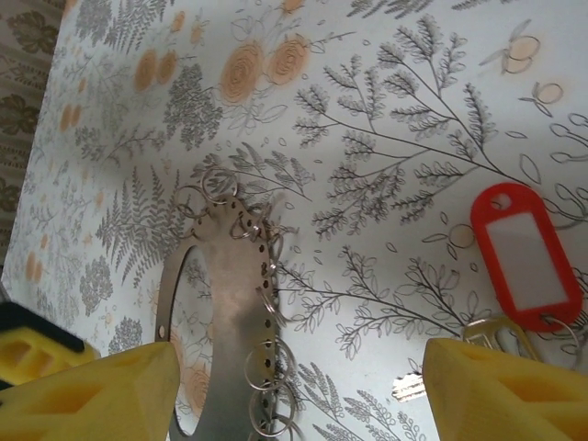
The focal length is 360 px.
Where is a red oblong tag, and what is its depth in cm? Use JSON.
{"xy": [534, 280], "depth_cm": 11.2}
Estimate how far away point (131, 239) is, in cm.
29.6
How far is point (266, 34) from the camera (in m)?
0.220
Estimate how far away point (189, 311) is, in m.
0.231
